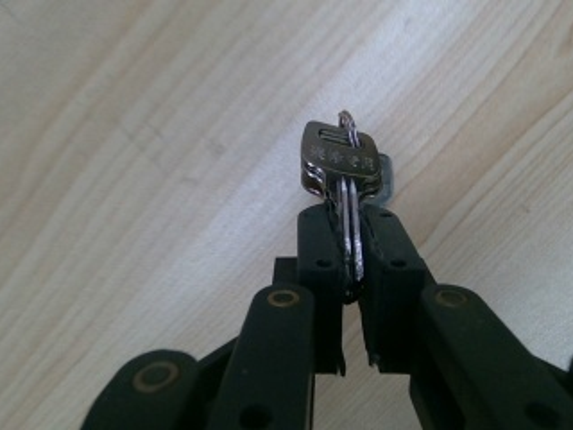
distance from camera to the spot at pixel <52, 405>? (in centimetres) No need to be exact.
16
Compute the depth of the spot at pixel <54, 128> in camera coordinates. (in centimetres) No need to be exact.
16
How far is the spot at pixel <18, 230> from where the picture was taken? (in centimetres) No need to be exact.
16
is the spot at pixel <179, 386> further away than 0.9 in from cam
Yes
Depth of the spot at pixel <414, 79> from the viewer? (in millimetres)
141
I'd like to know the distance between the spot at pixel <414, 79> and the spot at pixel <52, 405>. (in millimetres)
193
